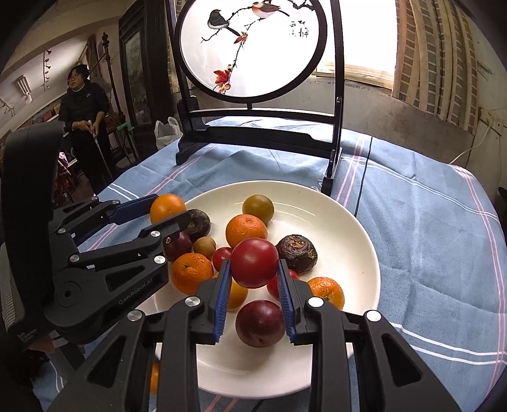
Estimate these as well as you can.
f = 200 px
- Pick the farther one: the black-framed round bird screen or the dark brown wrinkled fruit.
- The black-framed round bird screen
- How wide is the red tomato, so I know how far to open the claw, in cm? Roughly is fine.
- 3 cm
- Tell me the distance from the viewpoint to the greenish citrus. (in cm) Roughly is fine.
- 23 cm
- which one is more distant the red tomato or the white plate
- The white plate
